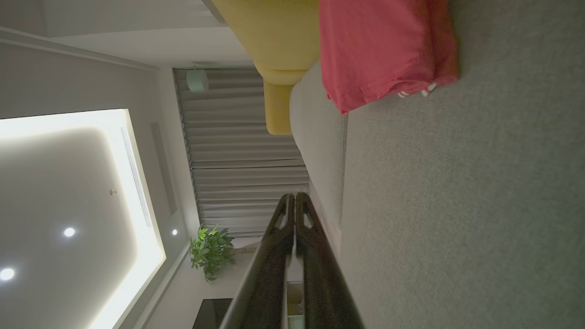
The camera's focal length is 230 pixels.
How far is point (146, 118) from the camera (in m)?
3.081
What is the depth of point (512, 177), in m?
0.110
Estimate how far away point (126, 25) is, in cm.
148.7
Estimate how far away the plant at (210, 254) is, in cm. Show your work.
Real span ≈ 59.0 cm
Edges: (191, 256), (230, 252)
Apparent span = √((230 - 191)² + (256 - 252)²) = 39 px
Distance from the camera = focal length × real span / apparent span = 230 × 59.0 / 39 = 347.9 cm
